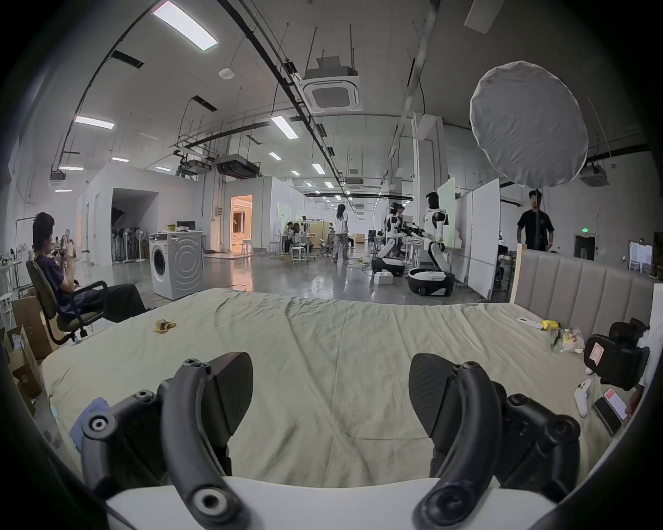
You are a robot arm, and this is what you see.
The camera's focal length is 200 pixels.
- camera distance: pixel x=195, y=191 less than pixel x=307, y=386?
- Nope.
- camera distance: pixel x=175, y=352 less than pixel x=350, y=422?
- Nope.
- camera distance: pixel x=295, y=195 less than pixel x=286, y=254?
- Nope.
